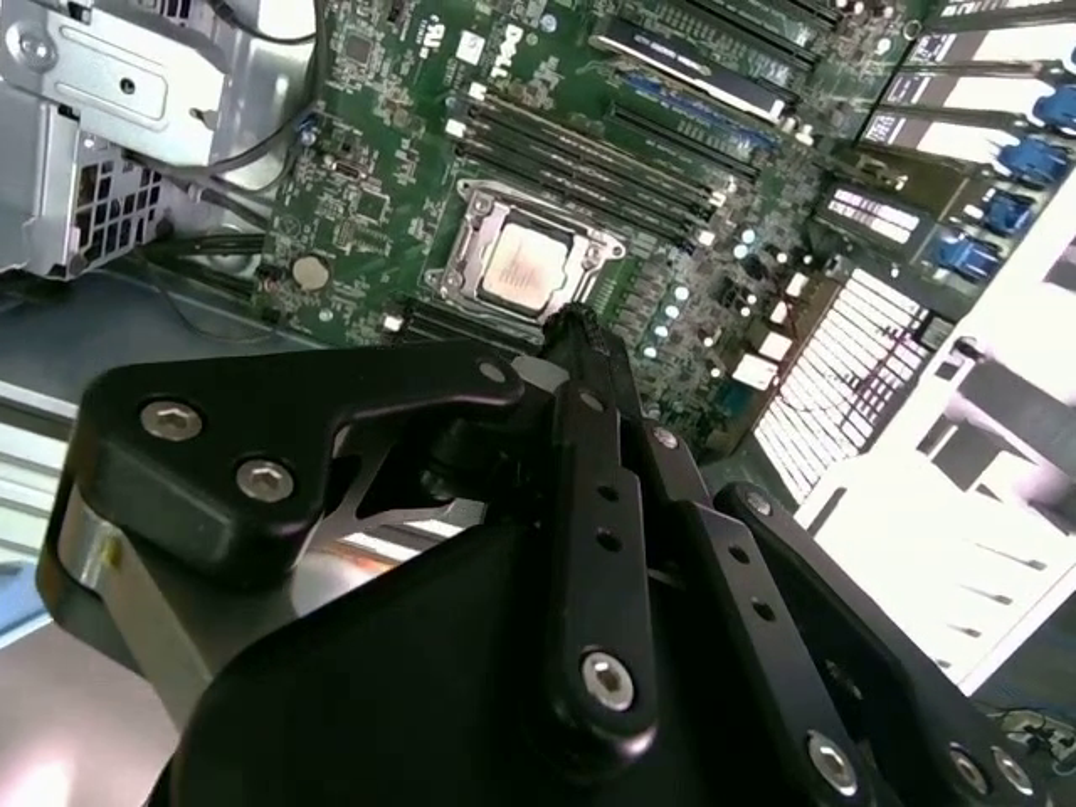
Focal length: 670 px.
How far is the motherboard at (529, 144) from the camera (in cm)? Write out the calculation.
Real size ~ 28.0 cm
Opposite edges: (324, 87), (808, 222)
Size in pixels = sqrt((808 - 324)**2 + (222 - 87)**2) = 502 px
Distance = focal length * real size / size in pixels = 670 * 28.0 / 502 = 37.4 cm
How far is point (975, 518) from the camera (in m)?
0.508
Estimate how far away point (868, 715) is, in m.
0.090
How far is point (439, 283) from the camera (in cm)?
39.6
